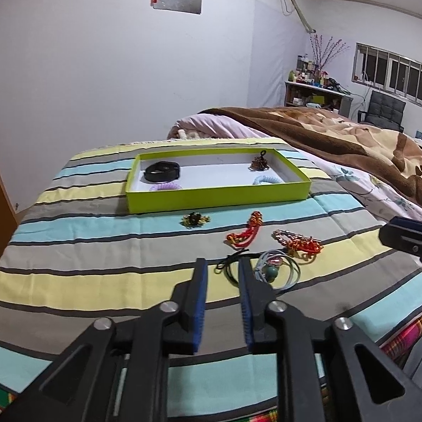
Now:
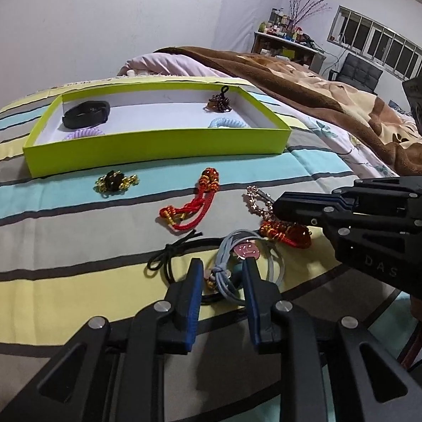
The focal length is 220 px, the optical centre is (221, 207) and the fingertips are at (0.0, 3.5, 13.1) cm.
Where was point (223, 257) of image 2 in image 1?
[260, 263]
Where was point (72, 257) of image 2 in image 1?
[170, 261]
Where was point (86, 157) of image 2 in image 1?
[171, 202]
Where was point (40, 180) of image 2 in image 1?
[136, 215]
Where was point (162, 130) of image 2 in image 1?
[222, 187]
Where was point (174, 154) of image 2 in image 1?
[231, 202]
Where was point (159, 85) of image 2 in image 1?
[213, 150]
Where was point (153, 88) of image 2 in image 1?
[208, 152]
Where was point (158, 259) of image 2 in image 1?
[222, 263]
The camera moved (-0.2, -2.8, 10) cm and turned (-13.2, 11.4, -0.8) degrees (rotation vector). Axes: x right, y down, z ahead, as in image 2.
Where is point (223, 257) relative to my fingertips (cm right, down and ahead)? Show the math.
Same point in image 1: (260, 263)
Lens distortion: small
Without the rotation = (260, 263) rotated by (13.2, -11.4, 0.8) degrees = (215, 211)
Disparity in y = 211 - 257 = -46 px
Pixels from centre = 211 - 207 = 4 px
Depth = (focal length * move down - pixels from centre * move ahead) / disparity = (220 * (-2.8) - 4 * 10) / (-46) = (-616 - 40) / (-46) = -656 / (-46) = 14.3 cm
Right of the camera = (x - centre x) * depth / focal length = (223 - 221) * 14.3 / 220 = 0.1 cm
Down from the camera = (y - centre y) * depth / focal length = (257 - 207) * 14.3 / 220 = 3.2 cm
From the fingertips = (right, down, depth) - fingertips = (0.1, 3.2, 14.3) - (0.0, 3.5, 13.1) = (0.1, -0.3, 1.2) cm
Between the fingers? maybe
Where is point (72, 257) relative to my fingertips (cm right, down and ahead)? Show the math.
Same point in image 1: (170, 261)
Lens distortion: too large to triangulate
Depth ≈ 11.7 cm
Right of the camera ≈ -9.8 cm
Down from the camera ≈ 3.3 cm
From the fingertips = (right, down, depth) - fingertips = (-9.8, 3.3, 11.7) - (0.0, 3.5, 13.1) = (-9.8, -0.2, -1.4) cm
Between the fingers? no
